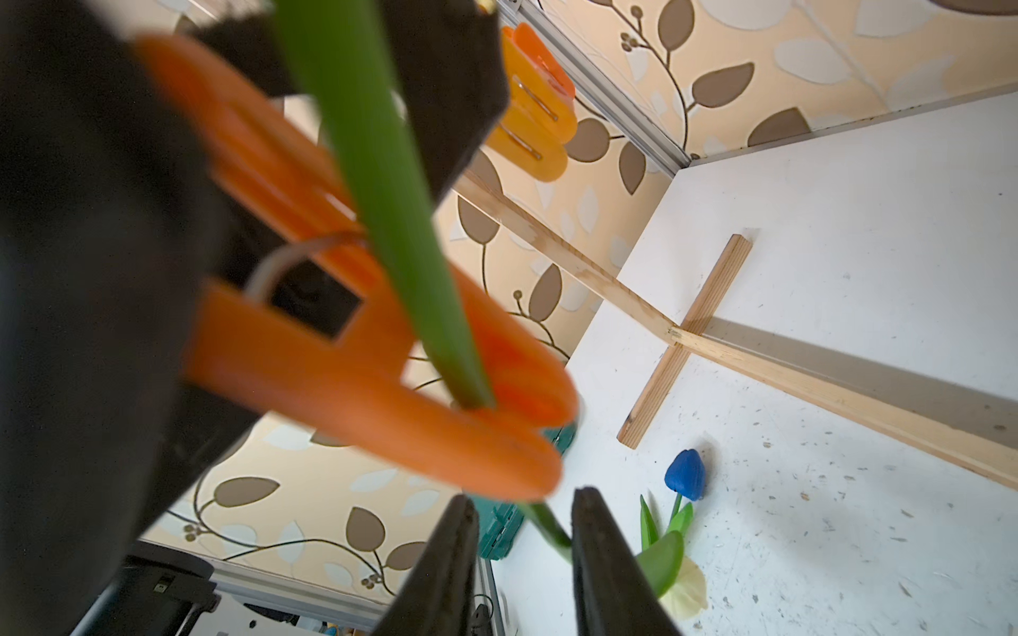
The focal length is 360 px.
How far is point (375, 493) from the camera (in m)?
0.689
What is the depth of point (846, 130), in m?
0.391
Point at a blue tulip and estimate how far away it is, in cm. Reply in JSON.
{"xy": [687, 473], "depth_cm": 32.8}
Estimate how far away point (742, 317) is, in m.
0.388
